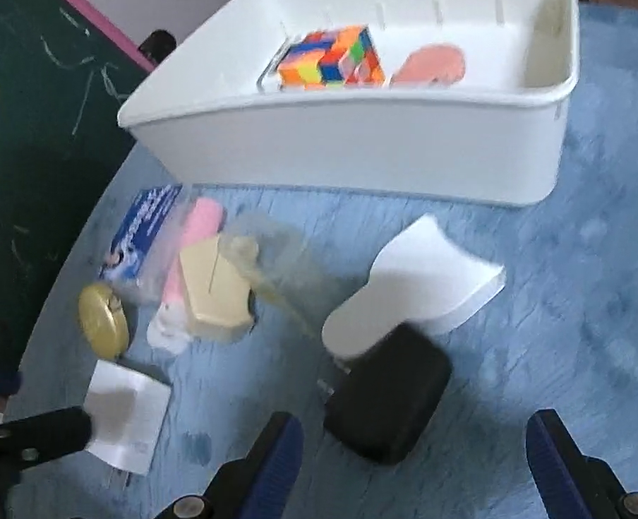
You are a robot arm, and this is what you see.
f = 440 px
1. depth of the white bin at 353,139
about 21.9 centimetres
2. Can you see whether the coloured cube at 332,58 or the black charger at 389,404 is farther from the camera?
the coloured cube
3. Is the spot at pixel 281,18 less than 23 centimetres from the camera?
no
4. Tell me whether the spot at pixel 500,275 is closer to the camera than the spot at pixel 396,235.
yes
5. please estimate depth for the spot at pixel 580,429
about 14.4 centimetres
